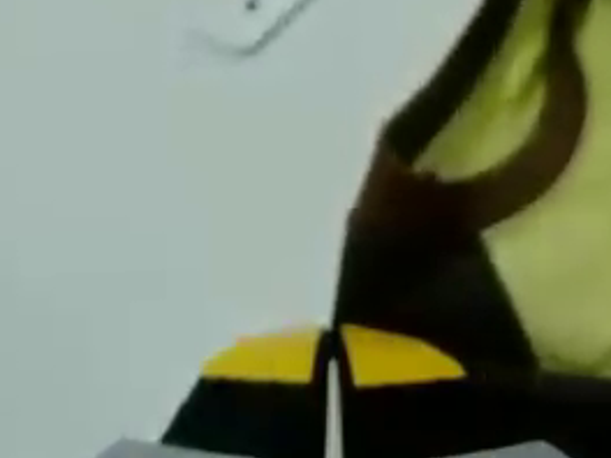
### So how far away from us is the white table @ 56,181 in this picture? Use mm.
245

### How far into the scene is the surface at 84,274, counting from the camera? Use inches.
8.2

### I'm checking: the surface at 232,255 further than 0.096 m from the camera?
Yes.

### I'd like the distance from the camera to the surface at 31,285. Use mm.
217

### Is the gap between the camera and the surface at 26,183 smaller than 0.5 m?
Yes.

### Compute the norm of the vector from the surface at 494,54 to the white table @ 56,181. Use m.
0.227

